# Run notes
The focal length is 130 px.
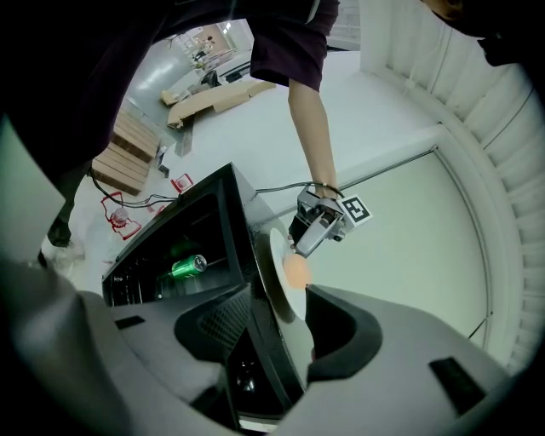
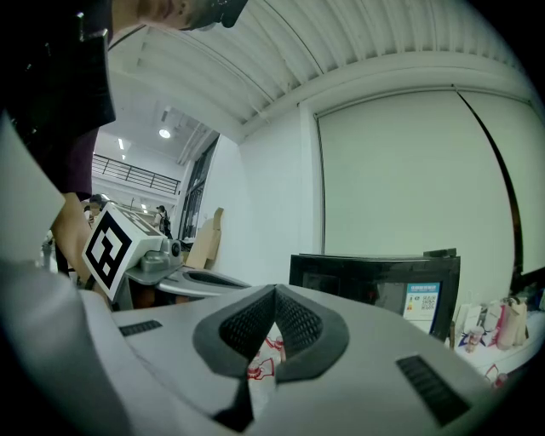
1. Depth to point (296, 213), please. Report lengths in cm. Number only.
100.6
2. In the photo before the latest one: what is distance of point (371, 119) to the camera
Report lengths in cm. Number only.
67.4
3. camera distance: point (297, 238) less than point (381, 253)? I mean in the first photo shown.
Yes
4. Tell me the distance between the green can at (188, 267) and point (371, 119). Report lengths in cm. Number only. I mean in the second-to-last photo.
136.2
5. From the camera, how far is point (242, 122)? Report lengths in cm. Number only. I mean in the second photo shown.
169.8
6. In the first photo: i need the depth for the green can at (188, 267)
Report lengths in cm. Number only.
32.6
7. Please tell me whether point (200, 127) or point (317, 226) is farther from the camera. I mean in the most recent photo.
point (200, 127)
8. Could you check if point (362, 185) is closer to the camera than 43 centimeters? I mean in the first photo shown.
No
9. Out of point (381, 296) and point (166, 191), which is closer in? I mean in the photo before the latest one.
point (381, 296)
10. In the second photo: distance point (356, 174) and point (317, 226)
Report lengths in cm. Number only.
52.7
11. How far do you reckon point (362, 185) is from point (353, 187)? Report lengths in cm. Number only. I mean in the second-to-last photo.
6.3
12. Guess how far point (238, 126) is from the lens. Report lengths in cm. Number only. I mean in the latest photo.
167.6
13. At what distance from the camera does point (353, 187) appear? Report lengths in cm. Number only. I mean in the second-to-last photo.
74.7
